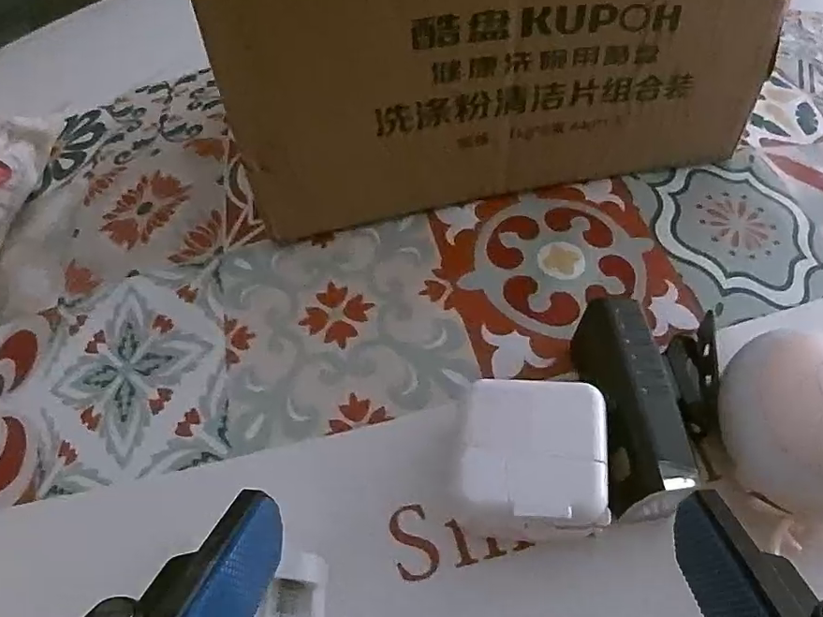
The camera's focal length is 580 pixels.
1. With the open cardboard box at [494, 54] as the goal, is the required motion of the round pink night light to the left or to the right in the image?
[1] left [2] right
1
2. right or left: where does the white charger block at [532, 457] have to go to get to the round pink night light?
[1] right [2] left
1
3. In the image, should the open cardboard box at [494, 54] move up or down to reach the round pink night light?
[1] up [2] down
2
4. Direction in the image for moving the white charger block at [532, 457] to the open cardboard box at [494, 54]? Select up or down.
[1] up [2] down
1
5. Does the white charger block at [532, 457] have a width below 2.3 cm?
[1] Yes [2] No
2
